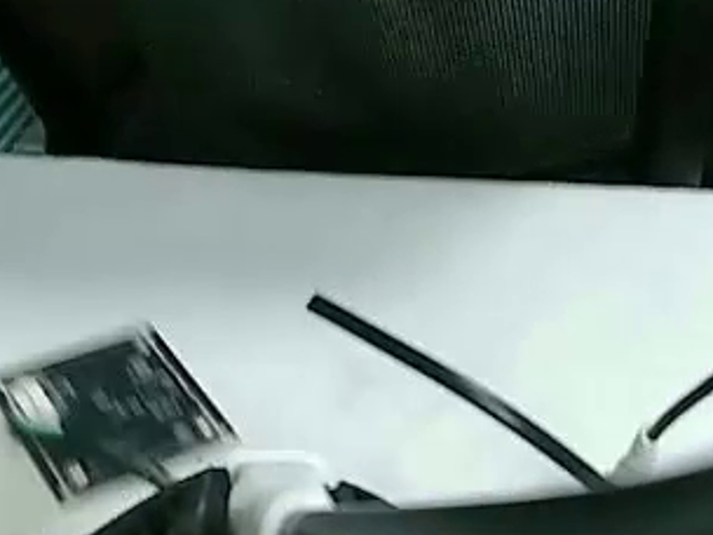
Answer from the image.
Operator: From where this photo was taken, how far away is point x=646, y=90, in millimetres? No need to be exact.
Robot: Approximately 549mm.
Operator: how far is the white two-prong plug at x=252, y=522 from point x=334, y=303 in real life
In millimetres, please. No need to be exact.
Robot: Approximately 306mm.
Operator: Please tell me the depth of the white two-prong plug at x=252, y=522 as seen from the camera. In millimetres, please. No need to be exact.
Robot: Approximately 125mm.
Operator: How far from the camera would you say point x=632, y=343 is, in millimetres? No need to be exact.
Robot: Approximately 403mm.
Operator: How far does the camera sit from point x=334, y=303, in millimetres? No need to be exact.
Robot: Approximately 431mm.
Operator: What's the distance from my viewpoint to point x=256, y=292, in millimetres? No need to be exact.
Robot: Approximately 443mm.
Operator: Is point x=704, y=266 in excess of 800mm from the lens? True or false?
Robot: False.
